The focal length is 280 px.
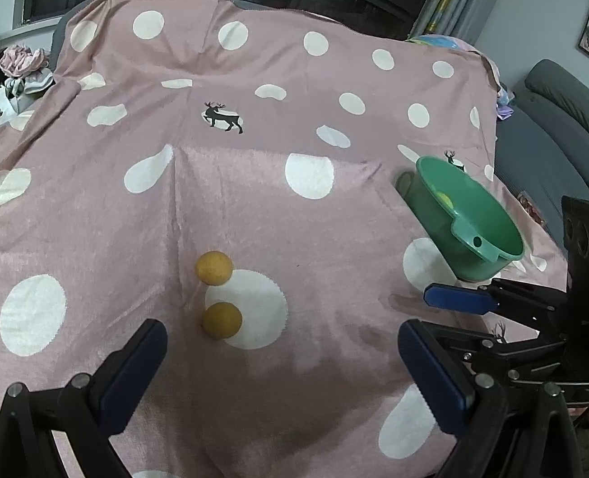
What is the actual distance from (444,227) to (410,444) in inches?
9.11

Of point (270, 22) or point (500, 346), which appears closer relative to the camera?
point (500, 346)

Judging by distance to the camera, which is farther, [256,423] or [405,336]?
[256,423]

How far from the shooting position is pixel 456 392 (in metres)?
0.062

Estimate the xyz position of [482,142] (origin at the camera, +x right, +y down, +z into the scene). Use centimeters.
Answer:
(57.2, -29.3, 66.4)

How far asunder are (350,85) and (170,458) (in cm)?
74.5

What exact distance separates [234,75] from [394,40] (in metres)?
0.483

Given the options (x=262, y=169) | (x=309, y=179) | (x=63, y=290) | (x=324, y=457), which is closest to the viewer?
(x=324, y=457)

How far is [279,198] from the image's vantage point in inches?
12.20

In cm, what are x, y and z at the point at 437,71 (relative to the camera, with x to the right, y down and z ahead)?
(42.6, -49.6, 62.8)

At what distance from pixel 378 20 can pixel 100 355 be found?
187.8cm

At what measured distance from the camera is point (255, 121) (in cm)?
42.9

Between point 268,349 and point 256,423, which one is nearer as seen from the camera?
point 256,423

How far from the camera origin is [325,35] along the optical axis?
556mm

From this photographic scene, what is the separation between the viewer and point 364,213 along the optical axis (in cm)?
33.2

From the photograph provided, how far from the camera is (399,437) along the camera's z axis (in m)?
0.158

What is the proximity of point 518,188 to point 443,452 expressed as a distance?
2.703 feet

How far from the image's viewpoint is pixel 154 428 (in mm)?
110

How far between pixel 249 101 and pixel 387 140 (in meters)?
0.309

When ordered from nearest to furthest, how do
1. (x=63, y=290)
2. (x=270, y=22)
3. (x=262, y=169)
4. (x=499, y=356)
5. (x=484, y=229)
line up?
(x=499, y=356) → (x=63, y=290) → (x=262, y=169) → (x=484, y=229) → (x=270, y=22)

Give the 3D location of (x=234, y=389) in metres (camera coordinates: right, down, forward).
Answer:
(-0.038, 0.097, 0.157)

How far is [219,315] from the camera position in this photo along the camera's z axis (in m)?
0.178

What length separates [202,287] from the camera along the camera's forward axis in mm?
205
